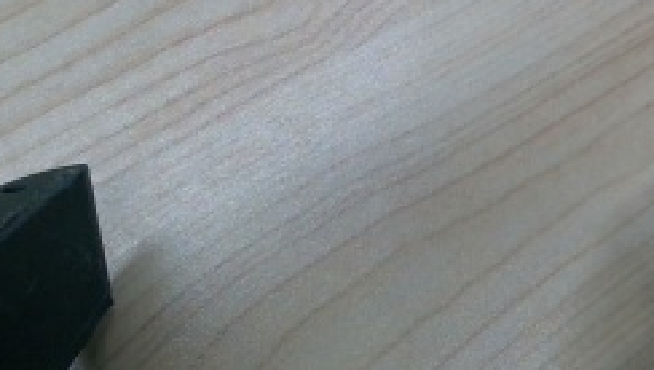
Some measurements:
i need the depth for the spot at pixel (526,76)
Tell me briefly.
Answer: Along the camera's viewing axis, the spot at pixel (526,76) is 111 mm out.
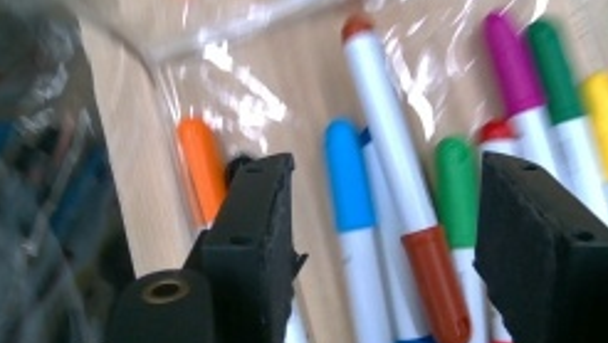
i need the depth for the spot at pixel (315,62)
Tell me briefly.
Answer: Along the camera's viewing axis, the spot at pixel (315,62) is 240 mm out.
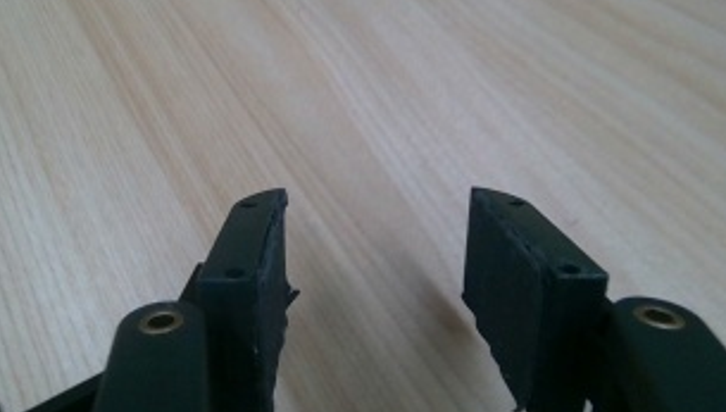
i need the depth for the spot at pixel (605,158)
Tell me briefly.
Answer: Along the camera's viewing axis, the spot at pixel (605,158) is 132 mm out.
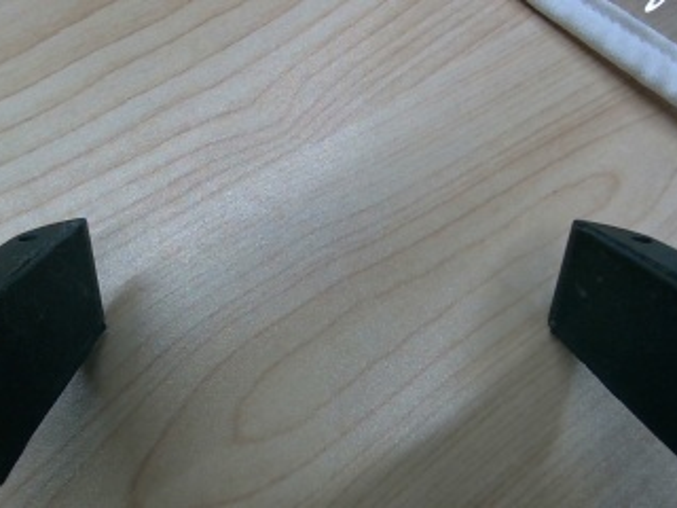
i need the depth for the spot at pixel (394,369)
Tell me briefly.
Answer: Along the camera's viewing axis, the spot at pixel (394,369) is 94 mm out.
